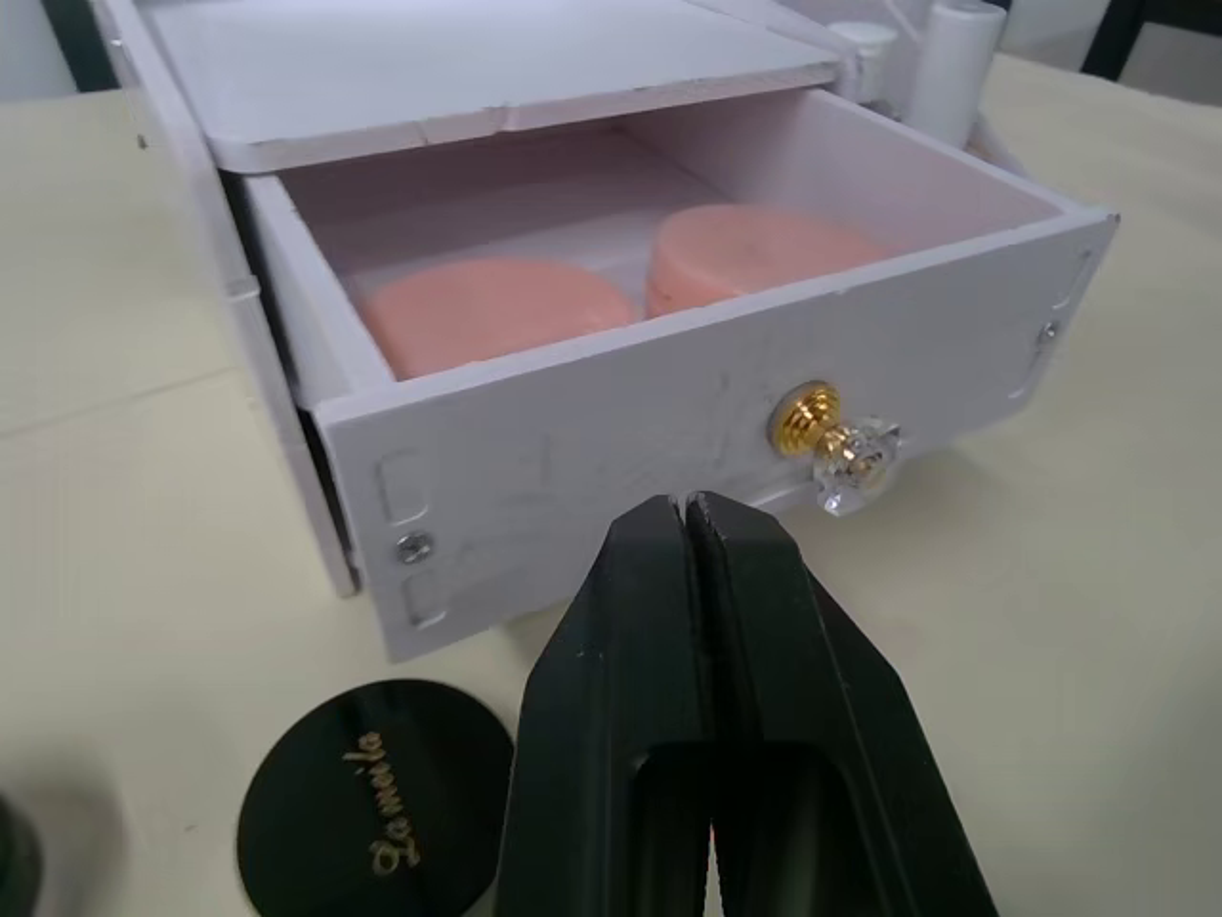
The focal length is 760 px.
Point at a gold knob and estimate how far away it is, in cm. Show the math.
Location: (810, 415)
Edges: (774, 450), (832, 387)
Size in the image = √((832 − 774)² + (450 − 387)²) = 86 px
Real size ≈ 1.5 cm
Depth = focal length × real size ÷ size in the image = 760 × 1.5 ÷ 86 = 13.3 cm
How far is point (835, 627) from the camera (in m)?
0.068
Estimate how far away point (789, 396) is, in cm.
12.6
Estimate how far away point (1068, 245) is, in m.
0.144
